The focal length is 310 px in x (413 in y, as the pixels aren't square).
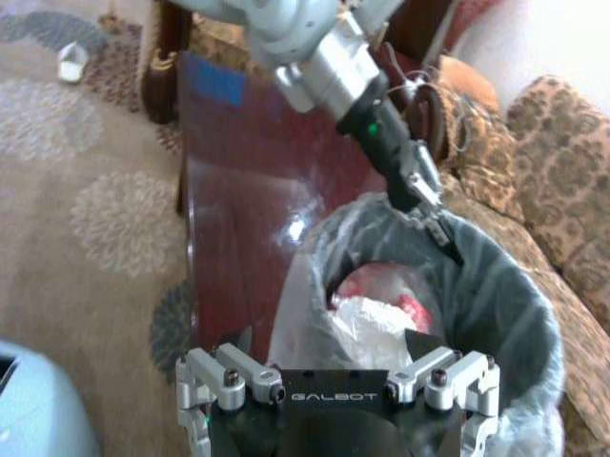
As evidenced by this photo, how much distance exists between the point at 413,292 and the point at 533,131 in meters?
1.924

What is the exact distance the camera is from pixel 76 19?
1.845m

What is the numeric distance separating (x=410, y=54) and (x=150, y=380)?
292.9cm

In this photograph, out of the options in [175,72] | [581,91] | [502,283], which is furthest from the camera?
[581,91]

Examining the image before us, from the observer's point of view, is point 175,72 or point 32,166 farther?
point 175,72

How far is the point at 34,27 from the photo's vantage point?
1.653 meters

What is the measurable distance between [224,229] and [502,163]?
1.603m

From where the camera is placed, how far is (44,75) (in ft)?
4.887

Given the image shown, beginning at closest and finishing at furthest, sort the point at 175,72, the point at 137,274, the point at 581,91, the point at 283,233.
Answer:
the point at 283,233 → the point at 137,274 → the point at 175,72 → the point at 581,91

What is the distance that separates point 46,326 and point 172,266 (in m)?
0.405

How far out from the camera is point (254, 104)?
110.2 centimetres

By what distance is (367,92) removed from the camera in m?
0.320

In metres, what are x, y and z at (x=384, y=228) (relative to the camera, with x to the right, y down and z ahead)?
(0.087, -0.005, 0.352)

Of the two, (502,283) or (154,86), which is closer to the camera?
(502,283)

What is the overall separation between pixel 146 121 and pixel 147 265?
2.420 feet

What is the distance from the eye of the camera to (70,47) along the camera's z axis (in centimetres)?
160.9

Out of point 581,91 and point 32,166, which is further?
point 581,91

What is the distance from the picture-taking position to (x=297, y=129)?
3.690 feet

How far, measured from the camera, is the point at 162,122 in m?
1.663

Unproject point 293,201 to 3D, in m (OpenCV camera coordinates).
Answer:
(-0.042, -0.069, 0.880)

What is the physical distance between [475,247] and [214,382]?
0.953 ft

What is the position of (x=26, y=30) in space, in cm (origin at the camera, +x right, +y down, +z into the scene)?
(-146.4, -79.0, 160.5)

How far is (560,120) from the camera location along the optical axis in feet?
5.510
